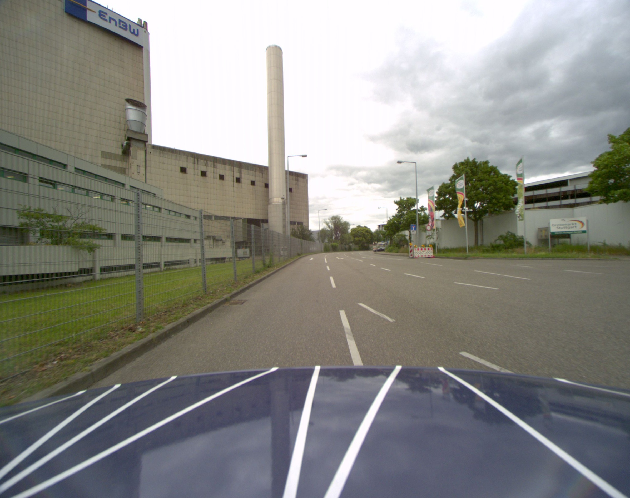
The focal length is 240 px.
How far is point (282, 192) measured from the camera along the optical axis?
73578mm

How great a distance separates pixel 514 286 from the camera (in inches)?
309

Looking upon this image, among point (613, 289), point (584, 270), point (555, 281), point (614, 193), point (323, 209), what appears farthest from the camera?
point (323, 209)

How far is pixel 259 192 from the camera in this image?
7721cm

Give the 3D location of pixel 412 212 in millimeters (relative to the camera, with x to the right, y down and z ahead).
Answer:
(16166, -6089, 39600)

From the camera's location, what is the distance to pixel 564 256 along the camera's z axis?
1617 centimetres

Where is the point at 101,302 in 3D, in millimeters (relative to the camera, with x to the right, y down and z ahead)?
(-6019, 1495, 6830)

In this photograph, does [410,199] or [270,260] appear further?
[410,199]

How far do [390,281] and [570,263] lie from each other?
12891mm

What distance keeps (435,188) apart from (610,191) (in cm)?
1273

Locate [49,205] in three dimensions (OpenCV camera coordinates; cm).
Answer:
(-2156, -354, 1968)

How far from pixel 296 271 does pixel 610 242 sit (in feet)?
88.5

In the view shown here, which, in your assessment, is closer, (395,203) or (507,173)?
(507,173)

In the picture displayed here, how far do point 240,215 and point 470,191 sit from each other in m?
61.7

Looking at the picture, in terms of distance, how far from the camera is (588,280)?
28.2 ft

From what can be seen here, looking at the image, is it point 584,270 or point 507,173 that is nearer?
point 584,270

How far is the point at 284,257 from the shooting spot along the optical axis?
21287 mm

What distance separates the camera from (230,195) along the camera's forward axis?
2781 inches

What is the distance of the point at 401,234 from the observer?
1879 inches

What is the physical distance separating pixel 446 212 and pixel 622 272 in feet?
72.7

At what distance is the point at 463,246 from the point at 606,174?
41.7ft

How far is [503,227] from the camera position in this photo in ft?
87.2

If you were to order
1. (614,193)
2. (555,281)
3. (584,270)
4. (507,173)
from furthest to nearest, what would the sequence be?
(507,173)
(614,193)
(584,270)
(555,281)
